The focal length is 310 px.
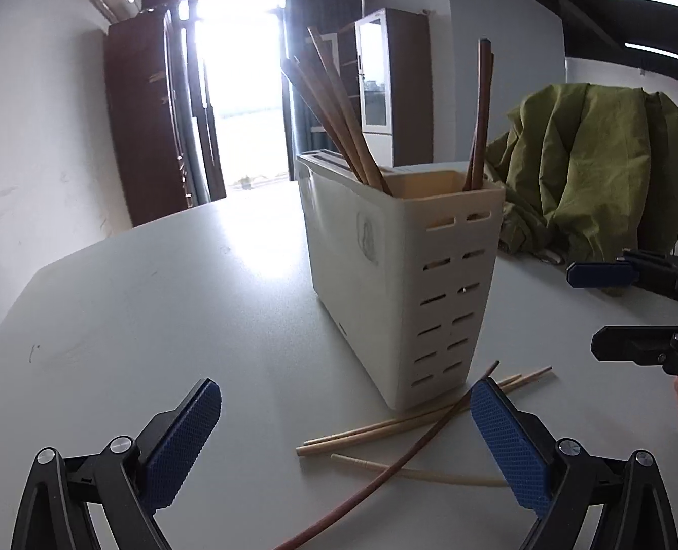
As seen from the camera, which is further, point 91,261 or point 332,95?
point 91,261

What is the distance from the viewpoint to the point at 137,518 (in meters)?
0.039

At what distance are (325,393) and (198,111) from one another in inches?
126.00

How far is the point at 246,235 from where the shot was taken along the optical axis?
1.805ft

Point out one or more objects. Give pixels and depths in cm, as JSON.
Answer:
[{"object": "white table", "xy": [137, 316], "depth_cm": 36.1}, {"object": "green jacket", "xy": [589, 174], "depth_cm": 36.1}, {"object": "cream slotted utensil holder", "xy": [401, 276], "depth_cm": 15.8}, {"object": "dark loose chopstick", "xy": [370, 488], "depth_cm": 16.8}]

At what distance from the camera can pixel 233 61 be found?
8.098 feet

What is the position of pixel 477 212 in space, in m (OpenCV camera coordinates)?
(0.074, -0.034, 0.153)

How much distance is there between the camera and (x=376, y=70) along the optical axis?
204.6cm

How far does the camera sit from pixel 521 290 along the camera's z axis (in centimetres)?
35.0

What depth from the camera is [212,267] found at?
46.0 cm

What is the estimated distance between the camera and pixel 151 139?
165.9cm

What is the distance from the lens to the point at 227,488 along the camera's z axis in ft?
0.573

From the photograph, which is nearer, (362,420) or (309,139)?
(362,420)

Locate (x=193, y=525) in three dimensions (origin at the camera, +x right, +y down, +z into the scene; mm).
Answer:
(-103, 171, 145)

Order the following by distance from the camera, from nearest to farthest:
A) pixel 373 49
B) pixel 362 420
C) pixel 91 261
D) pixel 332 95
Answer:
1. pixel 332 95
2. pixel 362 420
3. pixel 91 261
4. pixel 373 49

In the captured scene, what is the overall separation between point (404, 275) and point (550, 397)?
0.194 meters

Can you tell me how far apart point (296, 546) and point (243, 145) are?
3365mm

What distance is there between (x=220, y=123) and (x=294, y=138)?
0.792 metres
